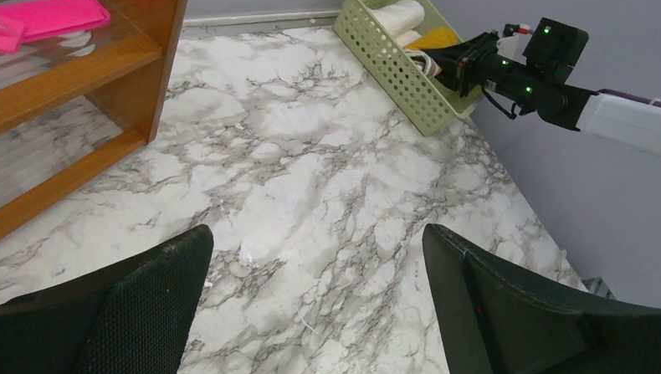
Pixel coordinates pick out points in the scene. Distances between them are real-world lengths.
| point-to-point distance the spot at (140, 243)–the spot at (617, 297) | 90.4 centimeters |
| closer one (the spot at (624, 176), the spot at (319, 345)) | the spot at (319, 345) |
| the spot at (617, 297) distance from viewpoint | 75.2 centimeters |
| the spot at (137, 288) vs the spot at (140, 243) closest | the spot at (137, 288) |
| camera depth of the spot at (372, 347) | 43.9 centimeters |
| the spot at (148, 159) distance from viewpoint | 39.8 centimeters |
